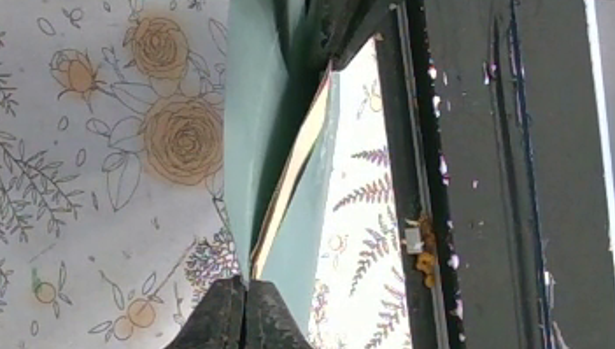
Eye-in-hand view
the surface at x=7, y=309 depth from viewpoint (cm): 29
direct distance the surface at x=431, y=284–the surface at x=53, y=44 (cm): 23
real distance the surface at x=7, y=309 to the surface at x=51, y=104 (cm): 8
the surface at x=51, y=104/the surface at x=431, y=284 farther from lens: surface at x=431, y=284
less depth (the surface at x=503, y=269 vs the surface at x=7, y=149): surface at x=7, y=149
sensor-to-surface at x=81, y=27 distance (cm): 31
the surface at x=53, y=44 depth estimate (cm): 30
